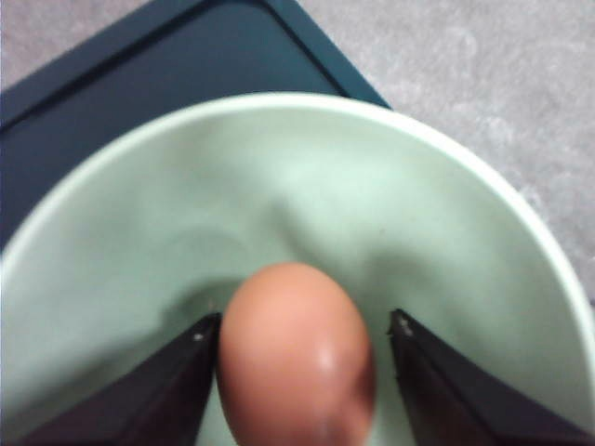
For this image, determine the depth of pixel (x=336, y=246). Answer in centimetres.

14.1cm

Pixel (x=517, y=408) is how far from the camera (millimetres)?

77mm

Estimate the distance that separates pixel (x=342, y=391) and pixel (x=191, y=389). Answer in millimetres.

35mm

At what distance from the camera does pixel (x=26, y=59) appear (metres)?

0.169m

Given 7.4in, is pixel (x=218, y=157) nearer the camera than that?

yes

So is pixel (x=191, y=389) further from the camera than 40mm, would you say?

yes

